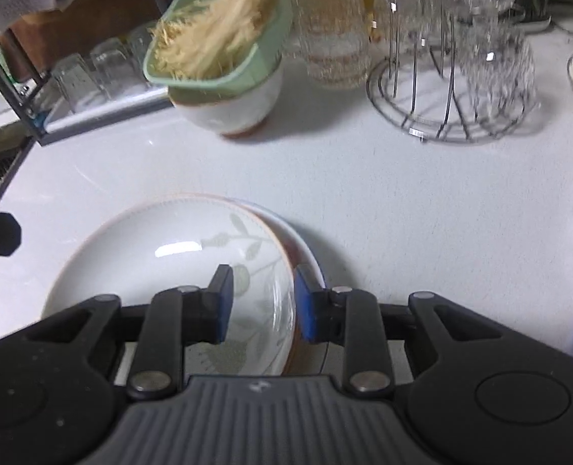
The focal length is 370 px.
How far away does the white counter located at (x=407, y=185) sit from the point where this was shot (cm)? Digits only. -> 28.7
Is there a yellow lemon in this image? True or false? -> false
